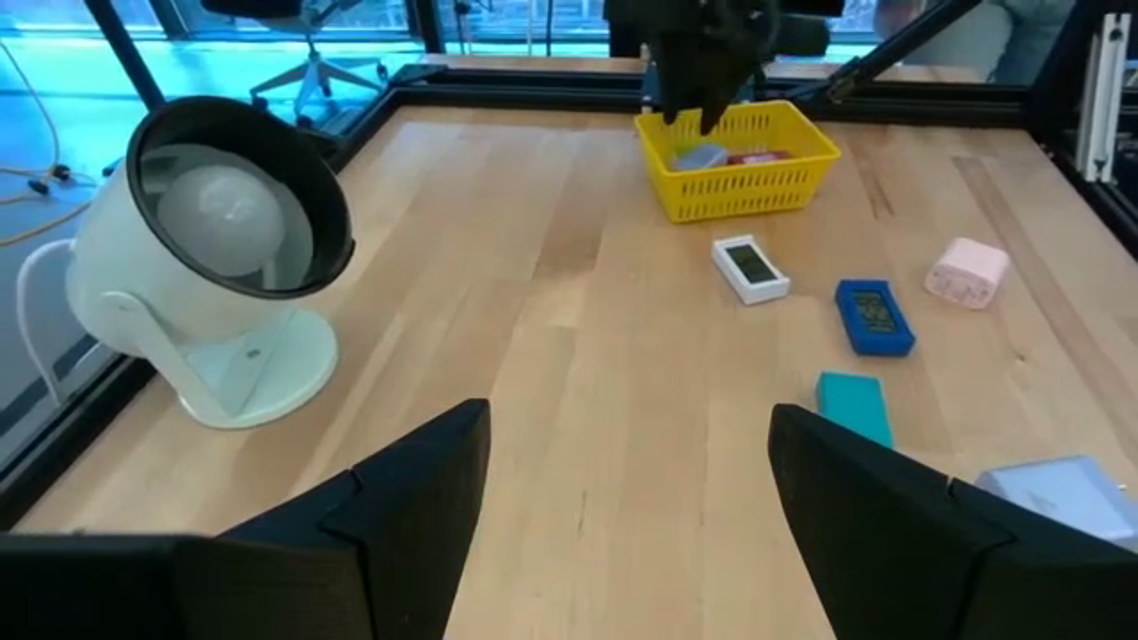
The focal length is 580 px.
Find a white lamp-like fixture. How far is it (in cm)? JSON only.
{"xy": [216, 237], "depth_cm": 28.6}
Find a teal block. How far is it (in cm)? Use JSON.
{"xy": [850, 397], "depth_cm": 34.4}
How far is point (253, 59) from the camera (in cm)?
327.0
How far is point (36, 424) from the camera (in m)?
0.356
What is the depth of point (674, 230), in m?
0.502
